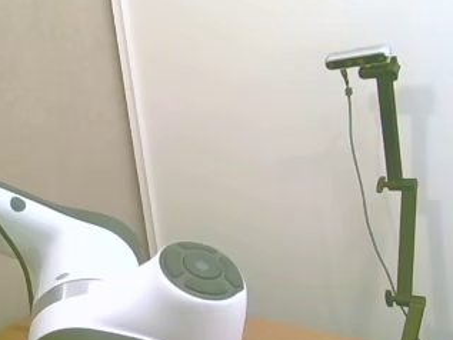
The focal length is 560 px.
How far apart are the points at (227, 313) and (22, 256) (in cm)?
20.4
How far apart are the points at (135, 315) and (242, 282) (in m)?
0.09
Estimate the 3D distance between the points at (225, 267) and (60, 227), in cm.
15.7
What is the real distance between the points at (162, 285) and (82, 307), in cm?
6.4
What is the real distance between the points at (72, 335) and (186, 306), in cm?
8.7
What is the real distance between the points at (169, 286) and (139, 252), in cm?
12.2
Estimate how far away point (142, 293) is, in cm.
42.4
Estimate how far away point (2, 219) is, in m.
0.48
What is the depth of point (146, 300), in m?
0.42
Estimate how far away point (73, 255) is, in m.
0.48
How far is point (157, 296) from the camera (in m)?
0.42
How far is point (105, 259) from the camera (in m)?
0.48
